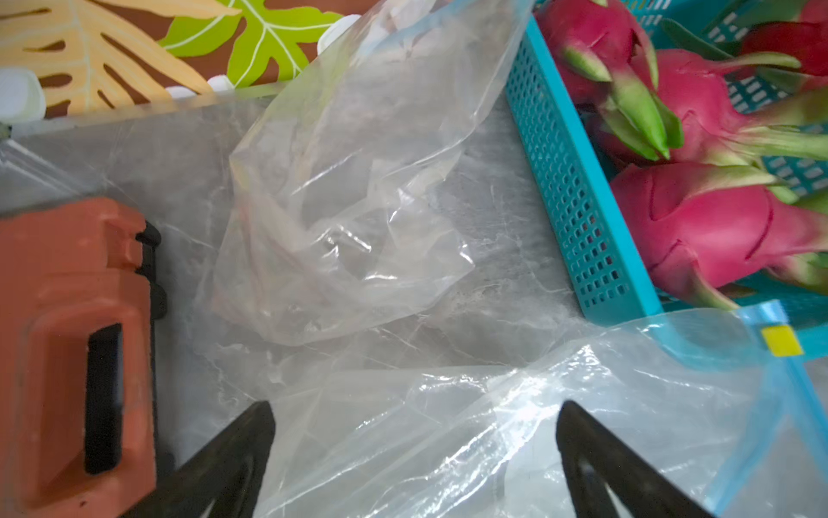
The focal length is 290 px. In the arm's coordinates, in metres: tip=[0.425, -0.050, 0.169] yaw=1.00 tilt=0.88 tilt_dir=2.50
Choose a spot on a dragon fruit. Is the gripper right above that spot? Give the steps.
Dragon fruit: pixel (677, 200)
Where the gripper would land: (398, 402)
Offset right in the image ≈ 0.193 m
Offset up in the image ≈ 0.123 m
Image right, in the arm's axes = (cos(yaw), sin(yaw)) = (cos(1.00), sin(1.00)) = (0.540, 0.841)
Image up, in the arm's axes = (-sin(yaw), cos(yaw)) = (-0.841, 0.540)
Move = offset right * image right + offset up * image up = 0.193 * (0.540, 0.841) + 0.123 * (-0.841, 0.540) = (0.001, 0.229) m
Target = tip + move = (0.425, -0.050) + (0.001, 0.229) = (0.426, 0.179) m
Distance to move = sqrt(0.001^2 + 0.229^2) = 0.229 m
Lined up (within 0.02 m)? 0.229 >= 0.02, so no
